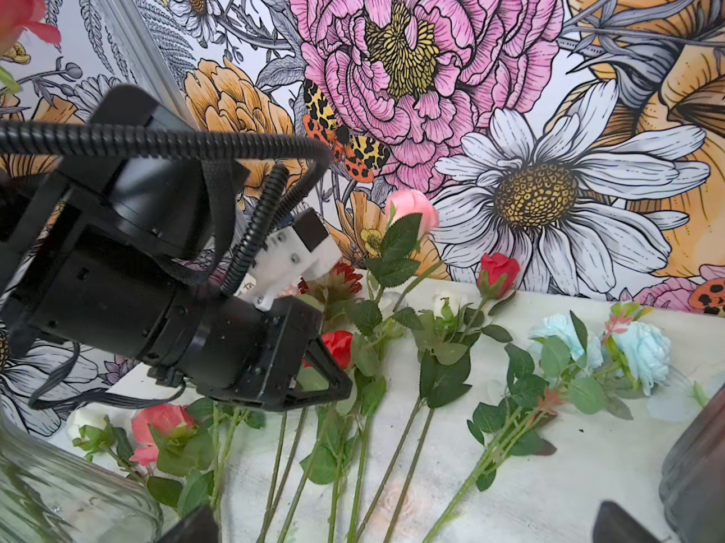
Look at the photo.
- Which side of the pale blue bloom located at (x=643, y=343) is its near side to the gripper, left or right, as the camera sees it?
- left
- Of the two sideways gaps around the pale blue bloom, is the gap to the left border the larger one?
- yes
